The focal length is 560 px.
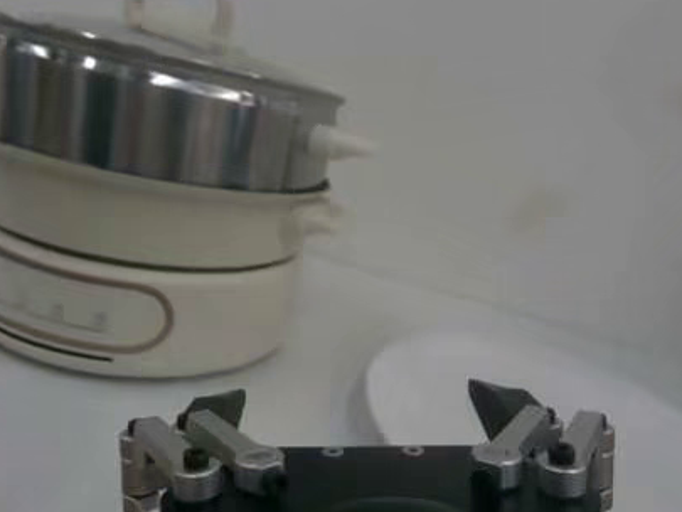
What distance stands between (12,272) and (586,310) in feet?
2.224

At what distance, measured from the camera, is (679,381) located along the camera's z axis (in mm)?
662

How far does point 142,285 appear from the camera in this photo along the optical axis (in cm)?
36.1

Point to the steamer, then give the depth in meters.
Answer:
(128, 118), 0.327 meters

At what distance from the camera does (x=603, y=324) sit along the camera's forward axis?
0.749 m

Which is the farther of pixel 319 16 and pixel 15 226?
pixel 319 16

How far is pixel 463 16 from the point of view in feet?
2.323

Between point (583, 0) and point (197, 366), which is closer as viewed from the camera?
point (197, 366)

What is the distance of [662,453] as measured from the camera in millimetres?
457

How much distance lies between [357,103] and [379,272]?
233 millimetres

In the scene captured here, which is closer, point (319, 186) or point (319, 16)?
point (319, 186)

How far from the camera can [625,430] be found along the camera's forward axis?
48.3cm

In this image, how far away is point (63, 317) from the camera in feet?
1.176

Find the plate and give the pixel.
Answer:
(457, 386)

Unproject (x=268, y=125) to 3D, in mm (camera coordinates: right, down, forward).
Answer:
(-48, -86, 370)

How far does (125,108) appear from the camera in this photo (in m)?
0.325

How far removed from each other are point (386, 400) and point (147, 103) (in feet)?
0.858

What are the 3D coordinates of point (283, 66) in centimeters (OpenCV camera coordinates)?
(-7.8, -25.8, 76.2)

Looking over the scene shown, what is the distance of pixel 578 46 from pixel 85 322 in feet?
2.111
